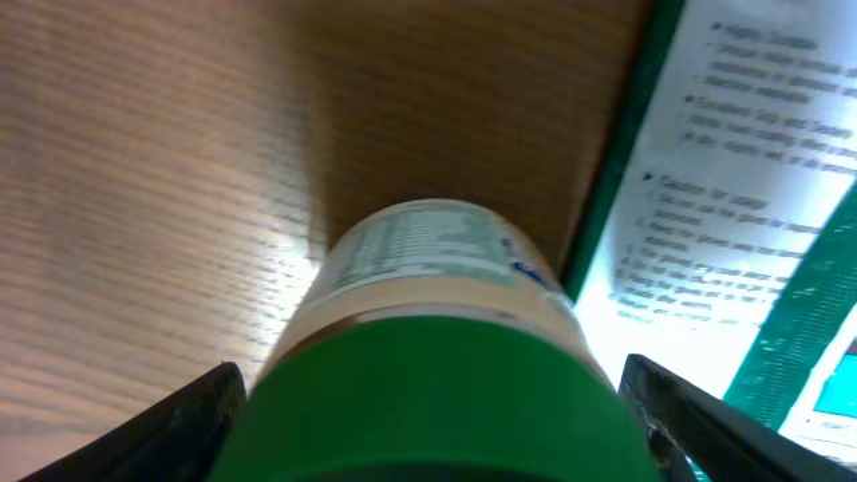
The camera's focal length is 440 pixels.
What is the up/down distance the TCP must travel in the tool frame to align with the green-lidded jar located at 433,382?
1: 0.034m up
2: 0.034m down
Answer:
1
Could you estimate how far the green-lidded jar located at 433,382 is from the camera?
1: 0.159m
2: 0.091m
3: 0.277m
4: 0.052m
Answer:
4
